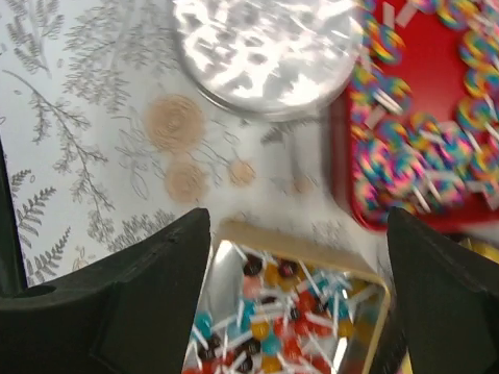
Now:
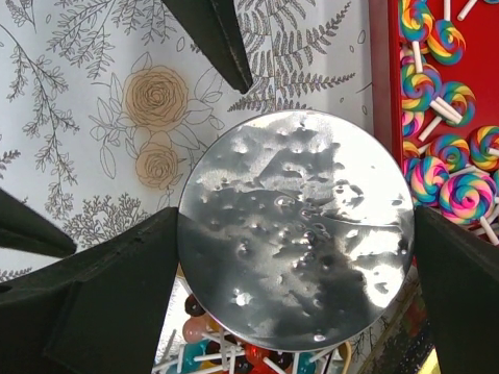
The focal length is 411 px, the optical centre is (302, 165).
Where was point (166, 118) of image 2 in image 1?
[185, 140]
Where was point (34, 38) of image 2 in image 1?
[50, 82]
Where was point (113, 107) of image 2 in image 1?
[135, 137]
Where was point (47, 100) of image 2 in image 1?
[72, 138]
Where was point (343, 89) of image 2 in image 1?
hidden
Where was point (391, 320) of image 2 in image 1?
hidden
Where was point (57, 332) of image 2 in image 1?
on the gripper
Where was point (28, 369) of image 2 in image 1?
on the gripper
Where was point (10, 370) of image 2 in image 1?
on the gripper
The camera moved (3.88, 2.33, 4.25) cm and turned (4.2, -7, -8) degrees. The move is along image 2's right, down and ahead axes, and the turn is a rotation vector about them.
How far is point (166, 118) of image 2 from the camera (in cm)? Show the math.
Match in image 1: (185, 140)
Lens distortion: small
With the camera's turn undone = (185, 140) rotated by (-4.2, 7, 8) degrees = (240, 158)
Shift in x = 240 - 166 = 74 px
Pixels from centre = 240 - 302 = -62 px
Depth = (focal length · move right - pixels from centre · move ahead) / shift = (411 · 3.88 - (-62) · 4.25) / 74 = (1594.68 - (-263.5)) / 74 = 1858.18 / 74 = 25.1 cm
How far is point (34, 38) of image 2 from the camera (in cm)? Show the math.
Match in image 1: (50, 82)
Lens distortion: small
With the camera's turn undone = (50, 82) rotated by (-4.2, 7, 8) degrees = (128, 89)
Shift in x = 128 - 34 = 94 px
Pixels from centre = 128 - 302 = -174 px
Depth = (focal length · move right - pixels from centre · move ahead) / shift = (411 · 3.88 - (-174) · 4.25) / 94 = (1594.68 - (-739.5)) / 94 = 2334.18 / 94 = 24.8 cm
